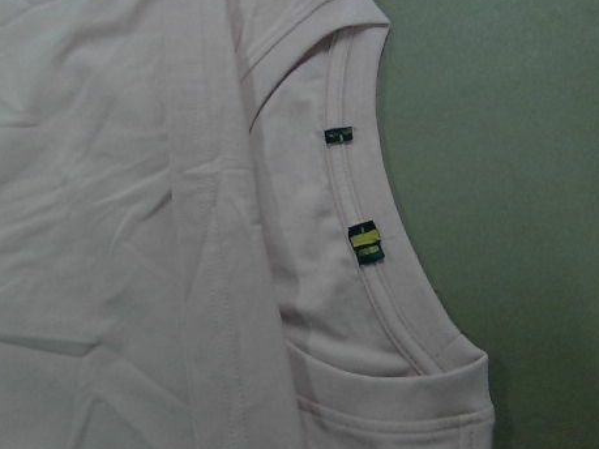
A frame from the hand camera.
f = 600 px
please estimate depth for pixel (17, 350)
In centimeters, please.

27.6

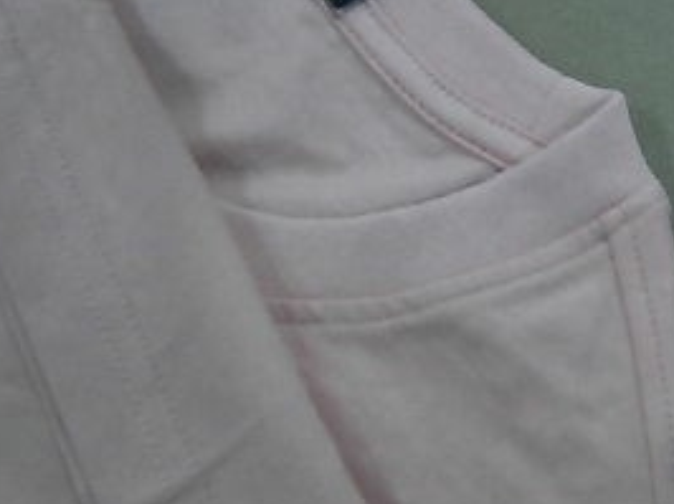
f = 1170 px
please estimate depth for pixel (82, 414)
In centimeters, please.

22.5

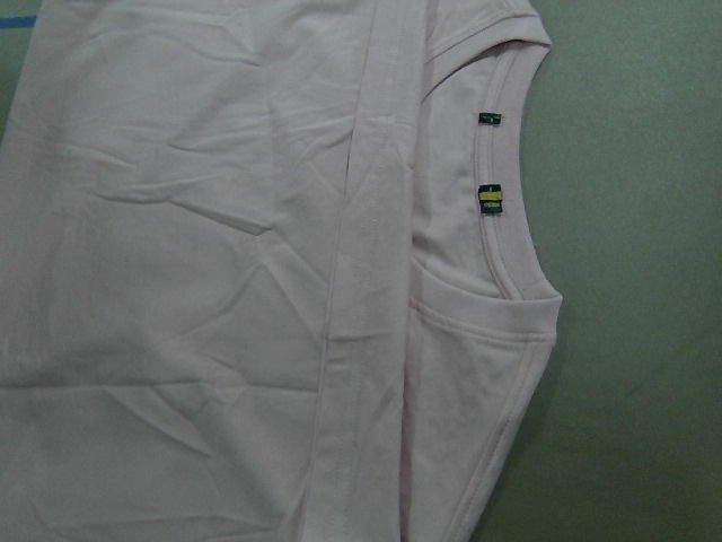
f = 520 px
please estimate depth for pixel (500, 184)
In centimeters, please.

28.5

